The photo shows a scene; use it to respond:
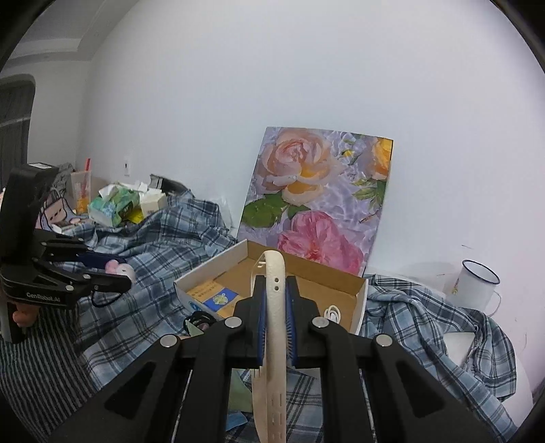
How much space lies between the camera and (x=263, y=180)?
475mm

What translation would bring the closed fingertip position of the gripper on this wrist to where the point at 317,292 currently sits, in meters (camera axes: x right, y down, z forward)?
(0.076, 0.073, 0.207)

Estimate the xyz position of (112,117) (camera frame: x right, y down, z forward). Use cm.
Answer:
(-103.6, -71.6, 92.1)

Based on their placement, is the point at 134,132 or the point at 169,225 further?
the point at 134,132

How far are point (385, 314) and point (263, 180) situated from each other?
0.371 metres

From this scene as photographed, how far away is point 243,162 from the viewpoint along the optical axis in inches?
22.41

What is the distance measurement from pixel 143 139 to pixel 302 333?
40.71 inches

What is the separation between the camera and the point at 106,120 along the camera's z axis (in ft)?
3.169

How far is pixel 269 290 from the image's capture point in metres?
0.106

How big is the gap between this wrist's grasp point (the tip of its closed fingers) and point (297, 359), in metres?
0.069

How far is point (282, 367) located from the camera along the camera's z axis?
0.282 ft

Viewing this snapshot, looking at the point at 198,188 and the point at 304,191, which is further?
the point at 198,188

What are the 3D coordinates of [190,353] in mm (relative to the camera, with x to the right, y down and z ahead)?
(-29, 45, 61)

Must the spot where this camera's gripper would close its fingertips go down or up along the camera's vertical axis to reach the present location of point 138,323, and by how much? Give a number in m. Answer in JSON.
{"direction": "down", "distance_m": 0.090}

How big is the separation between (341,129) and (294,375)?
48.0 centimetres

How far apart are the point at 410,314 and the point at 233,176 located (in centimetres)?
55.2

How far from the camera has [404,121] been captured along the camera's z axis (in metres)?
0.359

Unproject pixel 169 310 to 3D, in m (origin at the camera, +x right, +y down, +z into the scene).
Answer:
(-0.149, 0.120, 0.262)

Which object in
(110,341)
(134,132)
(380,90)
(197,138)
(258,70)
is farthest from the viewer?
(134,132)

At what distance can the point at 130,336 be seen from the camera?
0.634 ft

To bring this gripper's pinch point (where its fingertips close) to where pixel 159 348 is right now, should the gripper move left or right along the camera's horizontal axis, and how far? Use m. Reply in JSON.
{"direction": "left", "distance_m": 0.040}

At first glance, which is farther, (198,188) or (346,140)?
(198,188)

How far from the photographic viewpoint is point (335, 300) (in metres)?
0.320

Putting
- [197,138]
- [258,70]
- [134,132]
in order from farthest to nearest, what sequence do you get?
[134,132] → [197,138] → [258,70]

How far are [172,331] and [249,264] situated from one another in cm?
20.0

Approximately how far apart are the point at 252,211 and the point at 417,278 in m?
0.438

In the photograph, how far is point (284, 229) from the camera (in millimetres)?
443
